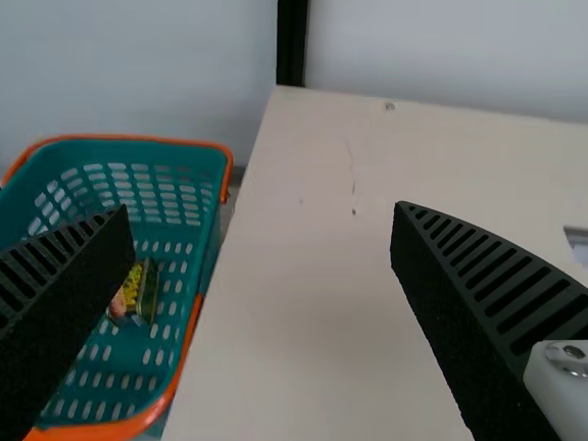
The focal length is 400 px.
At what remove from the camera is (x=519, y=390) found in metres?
0.067

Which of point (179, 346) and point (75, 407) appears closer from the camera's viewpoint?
point (179, 346)

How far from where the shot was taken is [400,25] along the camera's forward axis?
0.536 m

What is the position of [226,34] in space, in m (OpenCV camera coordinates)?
(-0.101, -0.277, 0.580)

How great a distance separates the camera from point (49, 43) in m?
0.625

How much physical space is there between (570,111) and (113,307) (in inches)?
28.56

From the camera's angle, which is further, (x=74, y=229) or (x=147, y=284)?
(x=147, y=284)

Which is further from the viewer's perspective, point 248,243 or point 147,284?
point 147,284

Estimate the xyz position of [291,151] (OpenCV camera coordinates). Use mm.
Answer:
(-3, -86, 495)

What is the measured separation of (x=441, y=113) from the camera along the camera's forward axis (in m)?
0.564

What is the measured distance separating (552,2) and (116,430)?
669mm

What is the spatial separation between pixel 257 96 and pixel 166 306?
36.6 centimetres

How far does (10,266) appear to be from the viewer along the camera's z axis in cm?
8.8

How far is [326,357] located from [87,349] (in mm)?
389

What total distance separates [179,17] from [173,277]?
39.4cm

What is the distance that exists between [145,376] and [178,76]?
1.514ft

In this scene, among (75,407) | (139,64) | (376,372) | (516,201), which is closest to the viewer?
(376,372)

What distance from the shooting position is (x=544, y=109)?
0.601m

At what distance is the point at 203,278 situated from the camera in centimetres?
42.5

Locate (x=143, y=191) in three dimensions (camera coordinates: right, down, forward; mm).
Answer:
(-240, -46, 627)

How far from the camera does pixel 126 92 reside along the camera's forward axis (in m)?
0.684

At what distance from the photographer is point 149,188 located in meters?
0.624

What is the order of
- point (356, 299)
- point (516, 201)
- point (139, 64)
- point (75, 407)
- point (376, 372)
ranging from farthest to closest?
point (139, 64), point (75, 407), point (516, 201), point (356, 299), point (376, 372)
